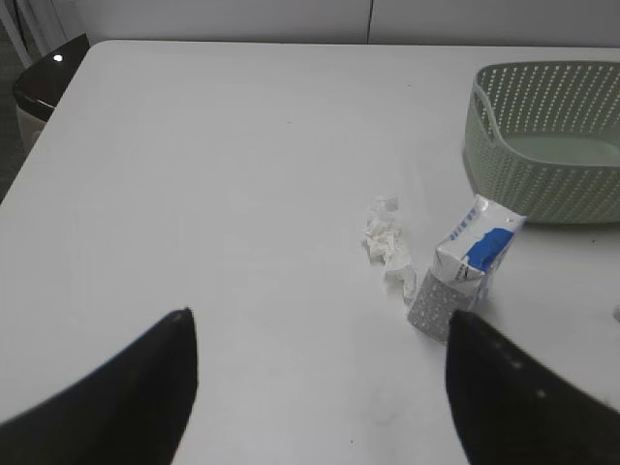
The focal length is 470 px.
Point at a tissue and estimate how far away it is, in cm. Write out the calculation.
Location: (384, 239)
Edges: (370, 255), (407, 246)
Size in pixels = √((407 − 370)² + (255 − 246)²) = 38 px
Physical size ≈ 3.4 cm
Depth = focal length × physical size / size in pixels = 470 × 3.4 / 38 = 42.1 cm
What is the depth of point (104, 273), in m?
0.42
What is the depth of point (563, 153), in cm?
53.0
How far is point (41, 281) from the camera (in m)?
0.42
